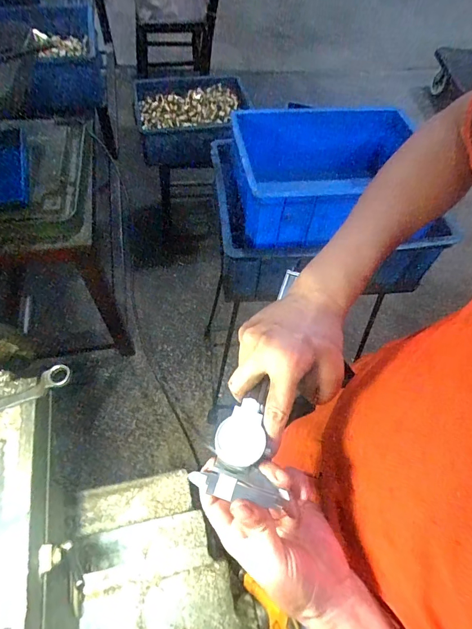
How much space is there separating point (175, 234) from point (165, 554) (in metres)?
1.207

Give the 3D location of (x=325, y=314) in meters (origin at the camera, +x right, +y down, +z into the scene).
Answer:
(0.074, 0.000, 0.317)

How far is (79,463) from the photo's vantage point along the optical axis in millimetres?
1192

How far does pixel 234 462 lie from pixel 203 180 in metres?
1.341

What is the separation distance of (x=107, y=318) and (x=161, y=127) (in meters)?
0.708

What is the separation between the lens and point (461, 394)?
23.6cm

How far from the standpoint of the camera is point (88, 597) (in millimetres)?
500

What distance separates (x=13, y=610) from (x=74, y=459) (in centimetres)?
91.0

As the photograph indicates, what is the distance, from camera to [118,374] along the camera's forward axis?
4.473ft

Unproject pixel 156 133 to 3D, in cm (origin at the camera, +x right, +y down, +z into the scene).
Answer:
(-27.9, -63.8, 134.0)

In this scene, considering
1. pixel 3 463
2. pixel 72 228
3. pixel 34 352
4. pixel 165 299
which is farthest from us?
pixel 165 299

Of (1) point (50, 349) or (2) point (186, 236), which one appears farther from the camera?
(2) point (186, 236)

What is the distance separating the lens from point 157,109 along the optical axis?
1340 mm

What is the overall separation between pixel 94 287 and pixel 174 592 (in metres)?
1.077

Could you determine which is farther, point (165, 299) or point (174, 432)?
point (165, 299)

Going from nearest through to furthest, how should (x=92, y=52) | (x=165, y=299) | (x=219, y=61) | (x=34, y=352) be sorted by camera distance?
(x=92, y=52) → (x=34, y=352) → (x=165, y=299) → (x=219, y=61)

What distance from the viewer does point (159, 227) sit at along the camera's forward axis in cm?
151.0

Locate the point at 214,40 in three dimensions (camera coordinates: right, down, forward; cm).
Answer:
(-11.1, -139.9, 194.2)

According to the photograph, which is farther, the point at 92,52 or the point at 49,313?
the point at 49,313

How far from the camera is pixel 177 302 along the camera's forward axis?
153.5 centimetres

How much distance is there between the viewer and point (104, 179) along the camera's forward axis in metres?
1.355

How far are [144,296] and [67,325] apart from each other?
298mm

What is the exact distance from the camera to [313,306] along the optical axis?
0.318 meters
